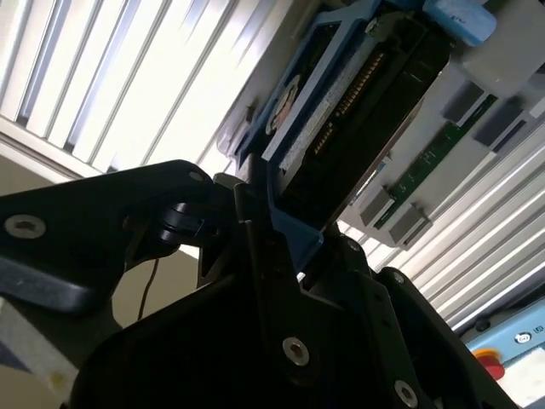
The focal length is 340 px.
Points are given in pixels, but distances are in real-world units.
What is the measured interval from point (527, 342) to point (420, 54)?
1.297ft

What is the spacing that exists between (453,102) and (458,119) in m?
0.017

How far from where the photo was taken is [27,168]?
29.6 cm

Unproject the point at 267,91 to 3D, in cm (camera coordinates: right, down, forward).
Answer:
(-0.3, -8.7, 26.1)

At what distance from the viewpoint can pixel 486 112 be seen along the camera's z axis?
269 mm

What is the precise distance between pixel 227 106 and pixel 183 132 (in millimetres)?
44

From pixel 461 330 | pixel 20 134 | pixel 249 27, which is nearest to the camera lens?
pixel 249 27

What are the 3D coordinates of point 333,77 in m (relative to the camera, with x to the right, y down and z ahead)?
(0.024, -0.049, 0.131)

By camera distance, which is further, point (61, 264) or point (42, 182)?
point (42, 182)

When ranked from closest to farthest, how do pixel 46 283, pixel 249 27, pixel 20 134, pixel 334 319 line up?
pixel 46 283, pixel 334 319, pixel 249 27, pixel 20 134

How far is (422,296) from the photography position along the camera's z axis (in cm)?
10.9

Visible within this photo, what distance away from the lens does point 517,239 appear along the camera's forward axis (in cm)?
33.9

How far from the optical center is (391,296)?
10.9 cm

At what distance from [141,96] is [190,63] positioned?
48 millimetres

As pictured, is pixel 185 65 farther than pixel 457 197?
No

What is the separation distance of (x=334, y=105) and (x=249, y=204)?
0.047 metres

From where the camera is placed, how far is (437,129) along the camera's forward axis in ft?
0.899

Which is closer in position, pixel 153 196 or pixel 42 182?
pixel 153 196

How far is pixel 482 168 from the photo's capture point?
300mm

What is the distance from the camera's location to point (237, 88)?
0.263 metres

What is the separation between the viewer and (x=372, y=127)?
0.116m

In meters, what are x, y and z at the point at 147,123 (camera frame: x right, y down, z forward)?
(-0.102, -0.066, 0.276)

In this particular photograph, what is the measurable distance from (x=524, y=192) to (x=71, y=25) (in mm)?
407
